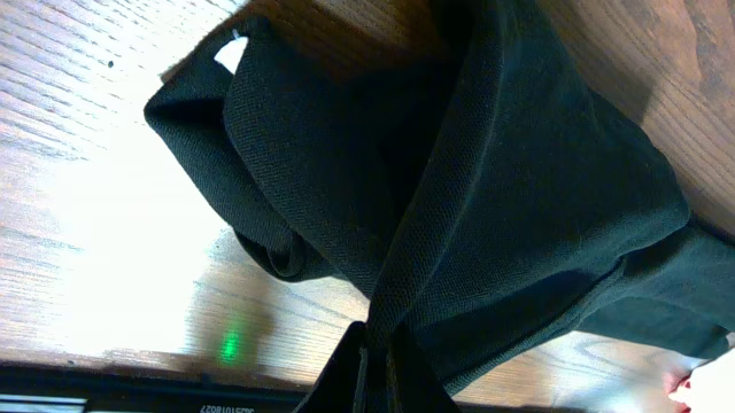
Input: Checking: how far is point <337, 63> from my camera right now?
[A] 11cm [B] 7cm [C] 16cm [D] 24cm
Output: [C]
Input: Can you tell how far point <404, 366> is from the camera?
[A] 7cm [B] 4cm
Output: [A]
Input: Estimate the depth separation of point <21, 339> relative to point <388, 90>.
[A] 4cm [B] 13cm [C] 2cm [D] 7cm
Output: [D]
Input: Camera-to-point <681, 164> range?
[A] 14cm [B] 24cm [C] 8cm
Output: [B]
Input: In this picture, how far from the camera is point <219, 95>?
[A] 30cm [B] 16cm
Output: [B]
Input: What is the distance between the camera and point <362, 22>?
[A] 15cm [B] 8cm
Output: [A]
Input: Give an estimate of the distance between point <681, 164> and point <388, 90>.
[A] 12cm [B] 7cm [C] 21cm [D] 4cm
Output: [C]
